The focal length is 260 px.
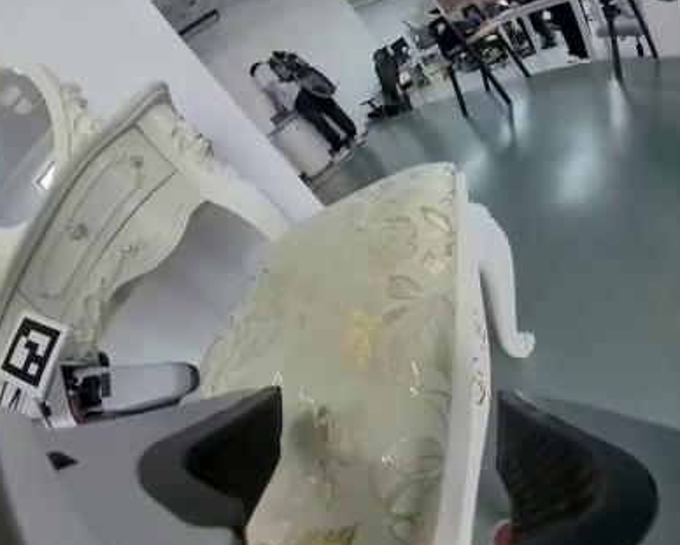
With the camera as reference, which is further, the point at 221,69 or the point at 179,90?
the point at 221,69

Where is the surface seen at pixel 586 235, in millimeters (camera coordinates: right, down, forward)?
(580, -86, 458)

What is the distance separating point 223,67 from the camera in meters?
3.01

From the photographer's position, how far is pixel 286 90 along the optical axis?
117.53 inches

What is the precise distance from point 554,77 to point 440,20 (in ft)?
2.61

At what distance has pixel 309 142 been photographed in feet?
10.43

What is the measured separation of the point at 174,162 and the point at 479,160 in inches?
43.91

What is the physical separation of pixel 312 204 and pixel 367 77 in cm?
359.8

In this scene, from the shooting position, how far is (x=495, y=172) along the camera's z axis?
0.87 m

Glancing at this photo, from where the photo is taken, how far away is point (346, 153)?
3.11 metres

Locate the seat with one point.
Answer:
(361, 389)

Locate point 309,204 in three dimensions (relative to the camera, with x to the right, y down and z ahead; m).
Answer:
(-0.130, -0.279, 1.077)

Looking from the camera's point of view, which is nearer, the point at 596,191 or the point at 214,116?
the point at 596,191

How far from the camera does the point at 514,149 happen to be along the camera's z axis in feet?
2.87

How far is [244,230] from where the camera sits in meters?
0.91

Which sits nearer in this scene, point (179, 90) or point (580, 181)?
point (580, 181)

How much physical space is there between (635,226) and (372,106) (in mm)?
3822

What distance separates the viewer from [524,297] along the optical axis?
496 millimetres
